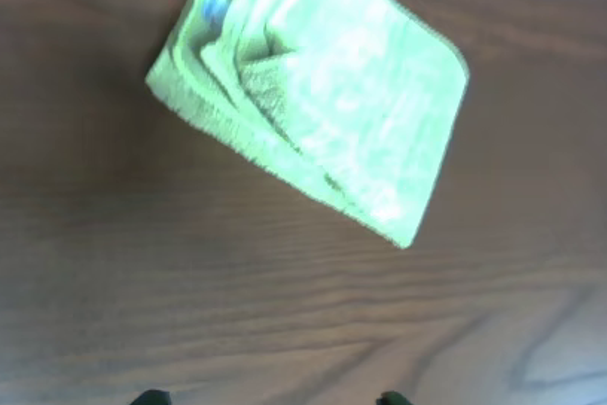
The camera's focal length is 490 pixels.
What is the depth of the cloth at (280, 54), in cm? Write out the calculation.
True size ≈ 15.5 cm
Endpoints: (187, 2), (446, 146)
Size in pixels = √((446 - 187)² + (146 - 2)²) = 296 px
Depth = focal length × true size / size in pixels = 490 × 15.5 / 296 = 25.7 cm
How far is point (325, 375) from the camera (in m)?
0.256
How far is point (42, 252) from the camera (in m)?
0.209
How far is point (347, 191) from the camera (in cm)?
24.7
